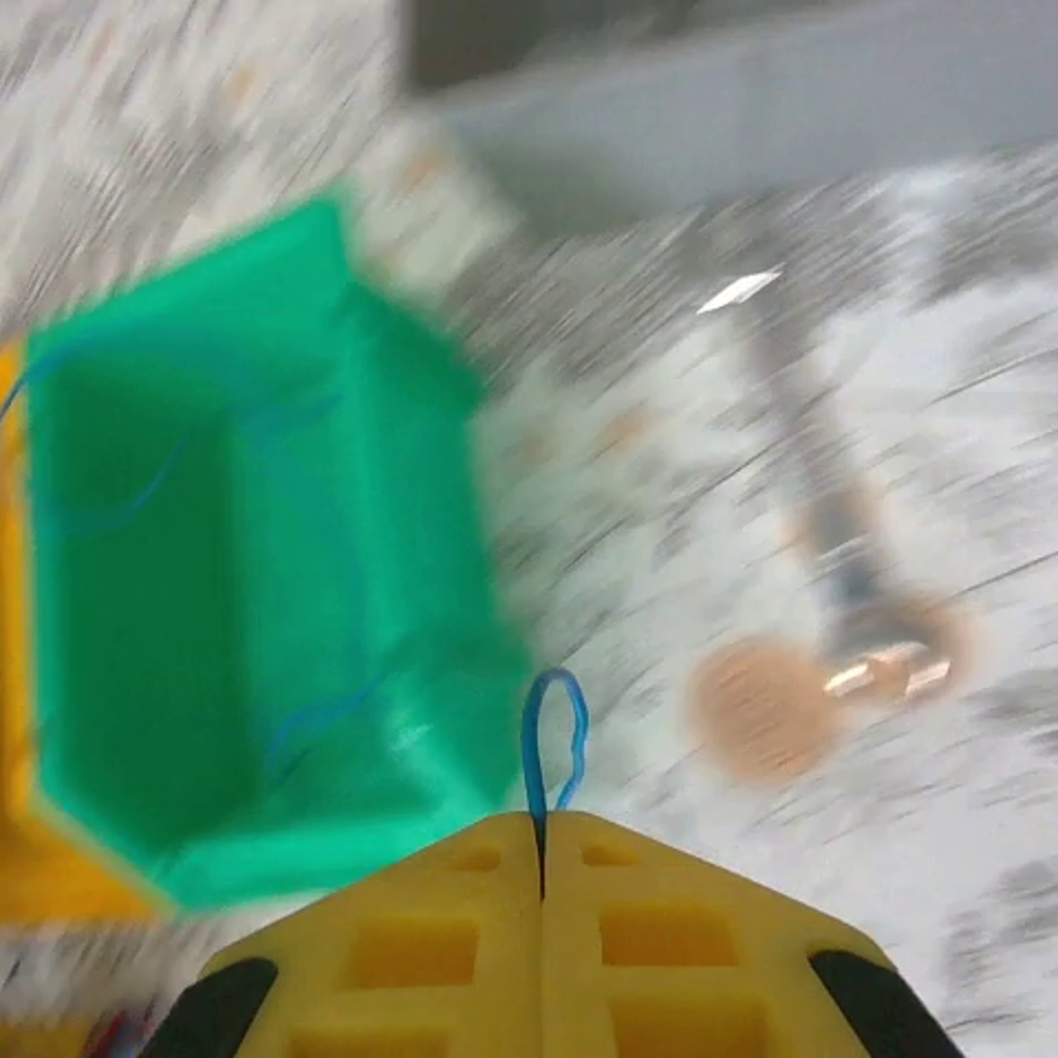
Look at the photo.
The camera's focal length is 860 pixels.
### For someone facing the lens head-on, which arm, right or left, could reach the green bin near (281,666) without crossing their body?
right

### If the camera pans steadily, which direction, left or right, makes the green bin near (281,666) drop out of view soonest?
right

